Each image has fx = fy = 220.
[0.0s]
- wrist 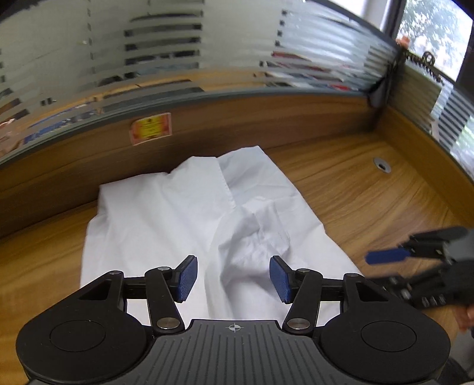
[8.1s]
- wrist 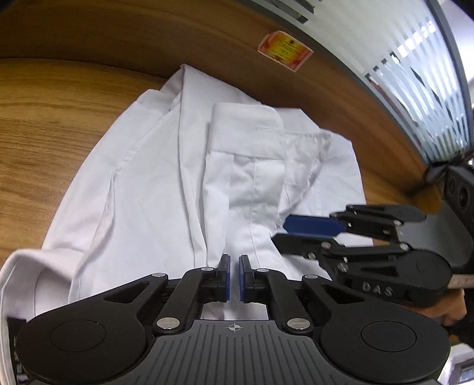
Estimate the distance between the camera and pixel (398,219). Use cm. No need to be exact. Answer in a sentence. It's about 15 cm away.
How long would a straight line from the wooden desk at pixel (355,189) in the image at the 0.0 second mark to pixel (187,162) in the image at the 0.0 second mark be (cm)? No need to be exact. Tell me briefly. approx 31 cm
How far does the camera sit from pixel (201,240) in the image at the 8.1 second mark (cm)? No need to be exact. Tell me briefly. Maybe 14 cm.
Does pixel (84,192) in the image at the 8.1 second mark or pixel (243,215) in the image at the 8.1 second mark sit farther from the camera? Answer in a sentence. Pixel (243,215) in the image at the 8.1 second mark, it's more distant.
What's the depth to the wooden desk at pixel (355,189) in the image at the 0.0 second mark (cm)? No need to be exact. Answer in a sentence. It's about 38 cm away.
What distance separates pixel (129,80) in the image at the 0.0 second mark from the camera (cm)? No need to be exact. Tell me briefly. Depth: 21 cm.
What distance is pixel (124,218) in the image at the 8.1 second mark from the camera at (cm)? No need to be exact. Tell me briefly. Depth: 12 cm.
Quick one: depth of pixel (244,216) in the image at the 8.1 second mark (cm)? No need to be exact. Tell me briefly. 15 cm.
